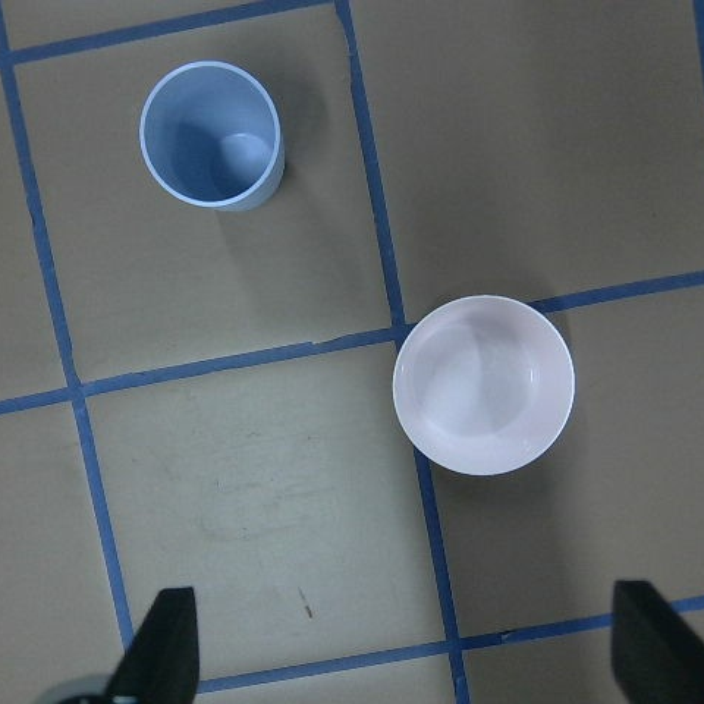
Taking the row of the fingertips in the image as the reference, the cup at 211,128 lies above it.
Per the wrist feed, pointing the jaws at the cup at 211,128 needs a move up.
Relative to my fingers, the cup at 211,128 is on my left.
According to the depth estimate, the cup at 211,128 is 463 mm from the camera.
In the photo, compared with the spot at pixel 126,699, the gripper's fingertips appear higher.
